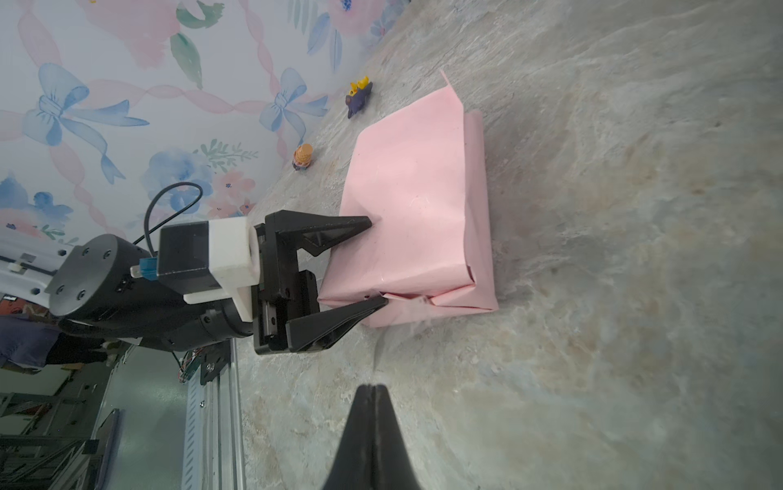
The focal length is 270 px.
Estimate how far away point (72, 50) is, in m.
0.474
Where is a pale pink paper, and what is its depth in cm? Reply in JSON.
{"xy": [420, 259], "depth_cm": 19.5}
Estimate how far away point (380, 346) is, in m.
0.281
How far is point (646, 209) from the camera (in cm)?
19.2
